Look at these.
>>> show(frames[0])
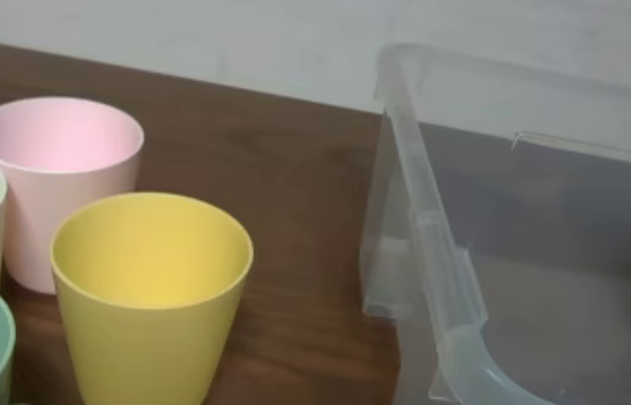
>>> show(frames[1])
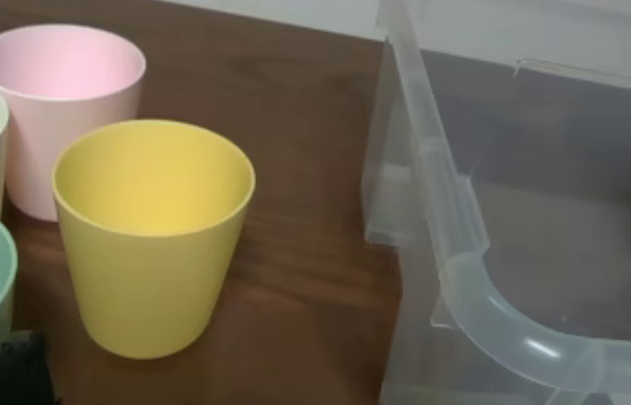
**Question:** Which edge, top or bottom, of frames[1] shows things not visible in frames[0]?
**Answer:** bottom

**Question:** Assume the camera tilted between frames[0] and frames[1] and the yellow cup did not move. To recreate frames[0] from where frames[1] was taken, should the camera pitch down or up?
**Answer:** up

